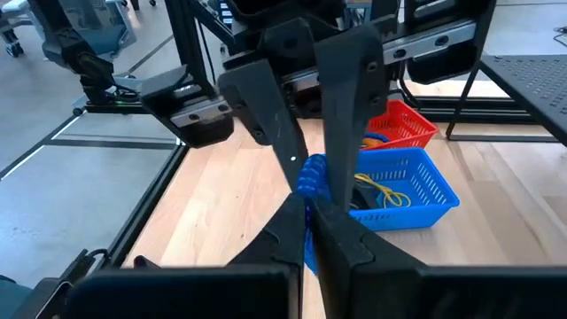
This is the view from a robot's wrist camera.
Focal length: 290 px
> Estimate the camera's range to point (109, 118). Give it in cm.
About 224.3 centimetres
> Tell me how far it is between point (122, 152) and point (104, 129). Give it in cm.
About 38.5 centimetres
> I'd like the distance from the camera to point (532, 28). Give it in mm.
About 3243 millimetres
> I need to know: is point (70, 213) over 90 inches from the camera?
No
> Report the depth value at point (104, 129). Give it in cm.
About 212.1 centimetres
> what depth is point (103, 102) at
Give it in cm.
About 64.8 centimetres
